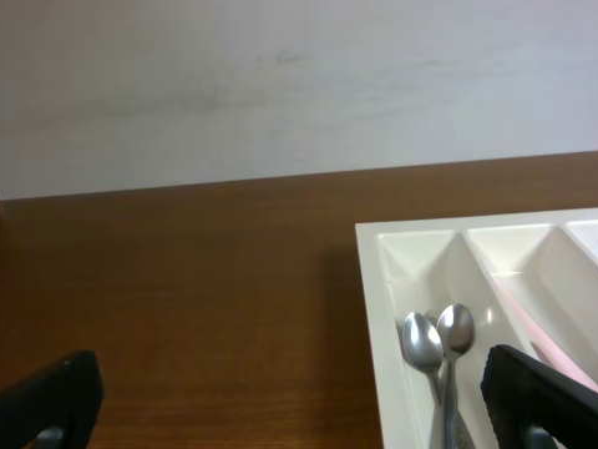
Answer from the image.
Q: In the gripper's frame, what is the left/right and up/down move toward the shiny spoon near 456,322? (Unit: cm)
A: right by 11.9; down by 12.3
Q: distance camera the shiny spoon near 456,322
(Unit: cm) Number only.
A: 29.7
